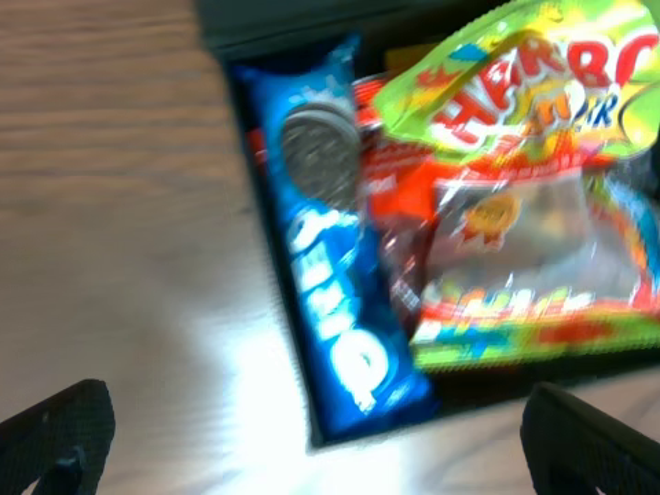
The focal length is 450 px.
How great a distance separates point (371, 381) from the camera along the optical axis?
197mm

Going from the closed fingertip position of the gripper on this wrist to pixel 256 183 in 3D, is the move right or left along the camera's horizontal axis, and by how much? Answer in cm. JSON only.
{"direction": "left", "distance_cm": 2.7}

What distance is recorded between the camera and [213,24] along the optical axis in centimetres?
16.2

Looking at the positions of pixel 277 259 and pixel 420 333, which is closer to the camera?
pixel 277 259

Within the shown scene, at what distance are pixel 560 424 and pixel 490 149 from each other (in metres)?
0.132

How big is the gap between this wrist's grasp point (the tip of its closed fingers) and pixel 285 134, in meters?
0.116

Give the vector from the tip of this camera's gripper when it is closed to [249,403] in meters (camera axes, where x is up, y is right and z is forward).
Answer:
(-0.067, -0.048, 0.190)

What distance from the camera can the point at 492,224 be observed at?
19.5 cm

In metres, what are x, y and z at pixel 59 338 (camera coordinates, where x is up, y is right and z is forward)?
(-0.056, -0.165, 0.264)

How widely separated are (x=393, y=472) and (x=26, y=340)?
9.92 inches

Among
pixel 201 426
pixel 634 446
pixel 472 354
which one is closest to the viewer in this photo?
pixel 634 446

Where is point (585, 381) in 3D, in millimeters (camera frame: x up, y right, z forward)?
(-63, 119, 212)

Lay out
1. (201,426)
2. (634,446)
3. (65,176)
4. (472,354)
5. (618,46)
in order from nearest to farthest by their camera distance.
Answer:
1. (634,446)
2. (618,46)
3. (472,354)
4. (65,176)
5. (201,426)

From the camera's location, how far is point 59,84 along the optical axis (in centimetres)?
23.3

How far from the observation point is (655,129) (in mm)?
195

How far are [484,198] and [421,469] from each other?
0.205m

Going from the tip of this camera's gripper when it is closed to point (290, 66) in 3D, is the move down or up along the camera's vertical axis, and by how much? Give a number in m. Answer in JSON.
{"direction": "up", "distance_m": 0.105}

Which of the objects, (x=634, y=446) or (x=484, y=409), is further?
(x=484, y=409)

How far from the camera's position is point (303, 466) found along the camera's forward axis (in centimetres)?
29.9

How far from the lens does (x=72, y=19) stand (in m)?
0.227

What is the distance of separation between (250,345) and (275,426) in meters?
0.060

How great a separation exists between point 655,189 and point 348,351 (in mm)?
163

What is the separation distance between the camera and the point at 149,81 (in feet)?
0.777

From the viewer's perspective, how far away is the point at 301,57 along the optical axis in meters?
0.177

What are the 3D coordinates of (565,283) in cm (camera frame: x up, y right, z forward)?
(-1.4, 9.3, 17.9)

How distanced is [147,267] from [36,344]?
8.6cm

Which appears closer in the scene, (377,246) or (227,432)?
(377,246)
